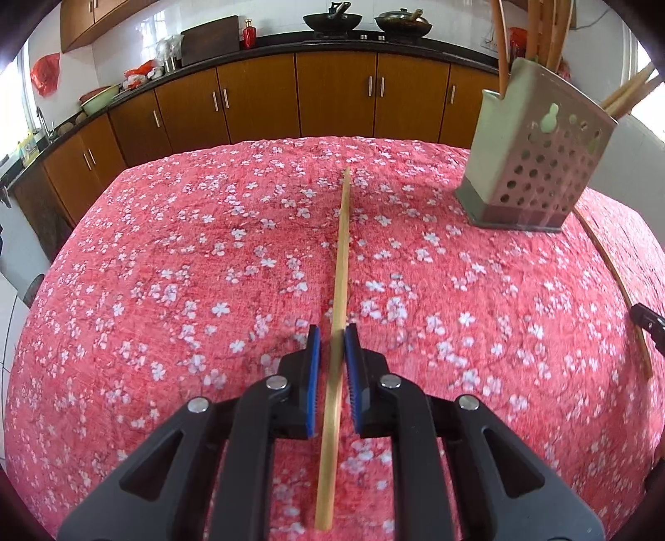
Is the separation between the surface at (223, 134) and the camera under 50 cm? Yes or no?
No

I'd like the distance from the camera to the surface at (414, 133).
~117.4 cm

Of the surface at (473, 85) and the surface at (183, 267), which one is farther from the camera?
The surface at (473, 85)

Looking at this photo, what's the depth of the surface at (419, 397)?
~6.7 cm

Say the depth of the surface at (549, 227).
~18.3 cm

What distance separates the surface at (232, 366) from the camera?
~11.8 cm

